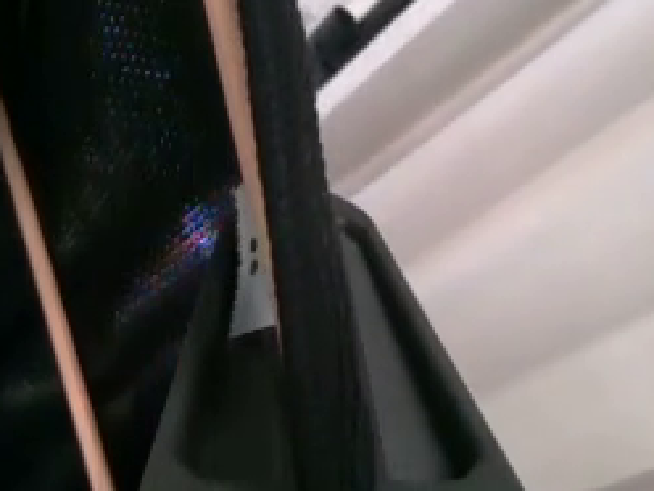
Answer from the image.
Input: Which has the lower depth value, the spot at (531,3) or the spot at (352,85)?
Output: The spot at (531,3).
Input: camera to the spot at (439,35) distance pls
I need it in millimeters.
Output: About 1183 millimetres.
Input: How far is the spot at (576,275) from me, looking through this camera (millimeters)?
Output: About 1078 millimetres.
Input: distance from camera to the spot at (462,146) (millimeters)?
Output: About 1174 millimetres.
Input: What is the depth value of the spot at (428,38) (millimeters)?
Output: About 1186 millimetres.
